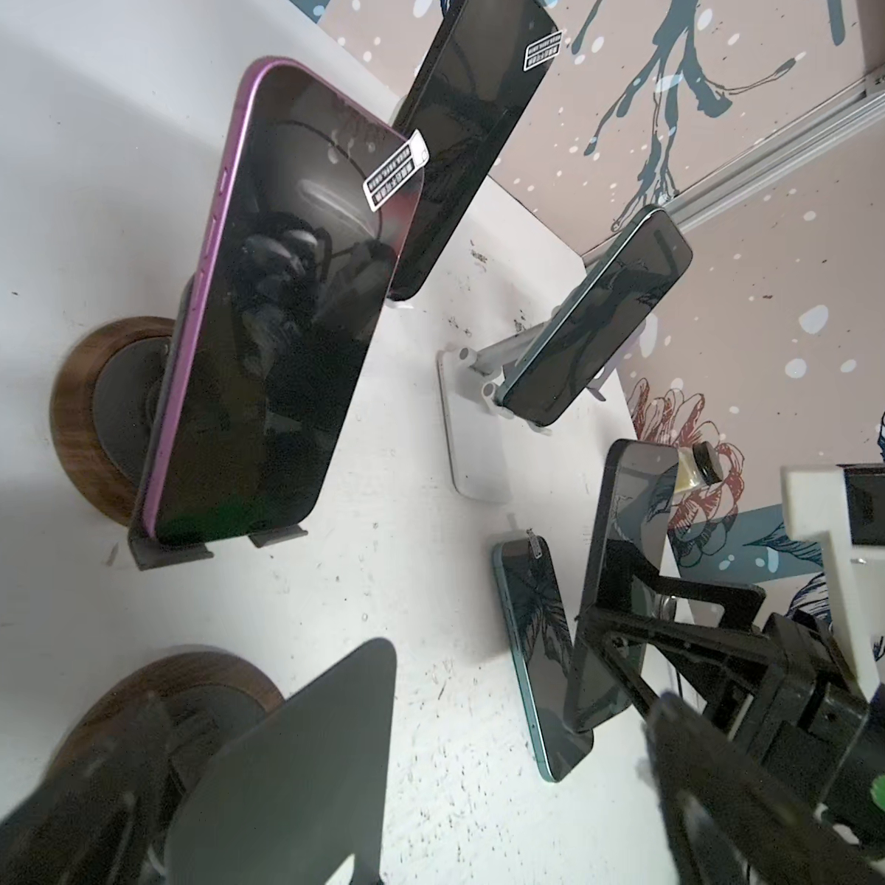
Q: Suppose the black phone at pixel [523, 566] and the purple-edged phone at pixel [302, 247] switched positions. On which side of the black phone at pixel [523, 566] would the purple-edged phone at pixel [302, 247] then be, left or right?
[a] right
[b] left
A: a
Q: If each half of the frame held a separate inventory, which half's inventory, left or right, would contain the purple-edged phone at pixel [302, 247]?
[a] right
[b] left
A: b
